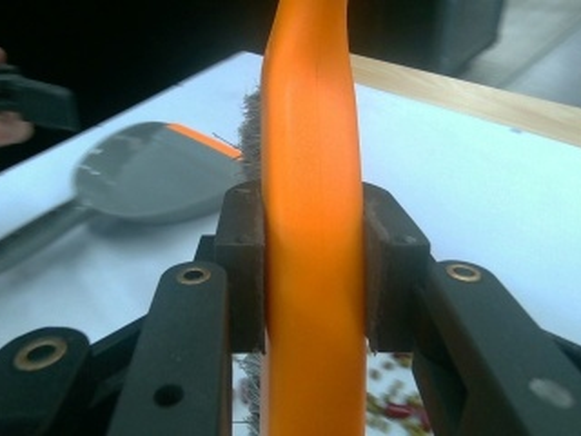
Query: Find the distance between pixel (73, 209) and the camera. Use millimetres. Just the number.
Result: 318
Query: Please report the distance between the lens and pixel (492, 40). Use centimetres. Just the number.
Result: 188.1
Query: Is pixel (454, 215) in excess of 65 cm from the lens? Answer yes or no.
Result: No.
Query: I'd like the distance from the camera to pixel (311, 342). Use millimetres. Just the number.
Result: 84
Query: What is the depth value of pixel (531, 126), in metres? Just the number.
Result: 0.405
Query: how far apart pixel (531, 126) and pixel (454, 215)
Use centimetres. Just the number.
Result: 17.6
